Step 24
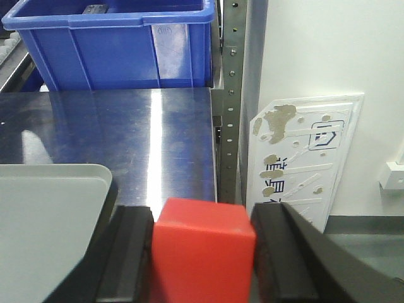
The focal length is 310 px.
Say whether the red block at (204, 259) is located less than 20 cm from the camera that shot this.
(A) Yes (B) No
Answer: (A)
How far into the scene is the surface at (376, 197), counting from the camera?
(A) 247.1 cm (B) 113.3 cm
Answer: (B)
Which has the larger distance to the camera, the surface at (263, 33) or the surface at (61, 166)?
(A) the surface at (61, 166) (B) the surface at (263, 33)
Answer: (B)
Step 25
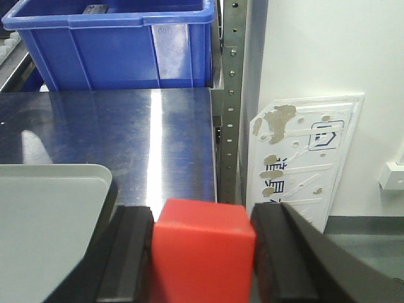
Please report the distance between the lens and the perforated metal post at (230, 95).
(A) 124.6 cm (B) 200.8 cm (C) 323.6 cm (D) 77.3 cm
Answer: (D)
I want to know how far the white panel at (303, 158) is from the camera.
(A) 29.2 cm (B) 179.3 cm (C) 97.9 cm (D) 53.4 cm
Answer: (C)
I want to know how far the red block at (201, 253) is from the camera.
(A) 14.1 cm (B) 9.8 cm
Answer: (B)
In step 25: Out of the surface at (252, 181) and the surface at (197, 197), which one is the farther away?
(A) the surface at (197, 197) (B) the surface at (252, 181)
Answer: (B)
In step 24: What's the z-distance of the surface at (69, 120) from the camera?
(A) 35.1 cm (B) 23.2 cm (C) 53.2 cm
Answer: (C)
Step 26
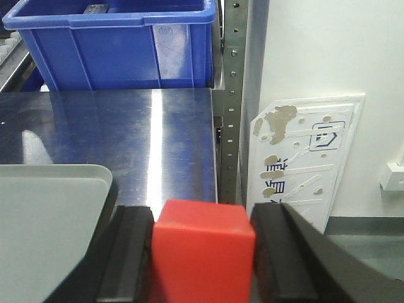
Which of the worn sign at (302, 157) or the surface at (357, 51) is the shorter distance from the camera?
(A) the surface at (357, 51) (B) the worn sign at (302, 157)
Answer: (A)
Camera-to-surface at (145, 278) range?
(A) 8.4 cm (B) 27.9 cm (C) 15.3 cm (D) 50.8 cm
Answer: (A)
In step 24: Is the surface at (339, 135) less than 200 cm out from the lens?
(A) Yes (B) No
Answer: (A)
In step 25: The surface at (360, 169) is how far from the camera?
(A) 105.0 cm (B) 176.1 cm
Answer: (A)
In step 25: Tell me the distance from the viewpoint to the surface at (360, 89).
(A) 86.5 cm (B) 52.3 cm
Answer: (A)
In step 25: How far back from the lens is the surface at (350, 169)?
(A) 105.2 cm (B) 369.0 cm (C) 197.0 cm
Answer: (A)
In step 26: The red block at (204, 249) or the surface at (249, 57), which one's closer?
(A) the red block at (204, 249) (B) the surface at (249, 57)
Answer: (A)
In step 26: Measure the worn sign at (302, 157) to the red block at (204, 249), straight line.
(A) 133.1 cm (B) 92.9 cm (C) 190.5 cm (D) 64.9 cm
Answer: (B)
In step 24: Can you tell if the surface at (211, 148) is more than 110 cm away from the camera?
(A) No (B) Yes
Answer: (A)
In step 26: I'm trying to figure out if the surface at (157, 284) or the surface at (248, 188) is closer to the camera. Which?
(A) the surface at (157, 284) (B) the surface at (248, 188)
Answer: (A)
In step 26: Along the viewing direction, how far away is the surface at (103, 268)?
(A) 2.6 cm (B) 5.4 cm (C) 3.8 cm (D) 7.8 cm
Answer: (D)
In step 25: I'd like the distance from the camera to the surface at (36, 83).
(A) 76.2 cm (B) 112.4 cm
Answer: (A)
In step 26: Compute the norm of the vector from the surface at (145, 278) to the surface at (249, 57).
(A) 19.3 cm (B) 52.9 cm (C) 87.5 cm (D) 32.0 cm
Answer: (C)
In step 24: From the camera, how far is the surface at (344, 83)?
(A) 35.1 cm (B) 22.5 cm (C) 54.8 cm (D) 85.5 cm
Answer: (D)
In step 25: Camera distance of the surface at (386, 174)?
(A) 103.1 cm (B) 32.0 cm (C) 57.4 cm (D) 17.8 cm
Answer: (A)
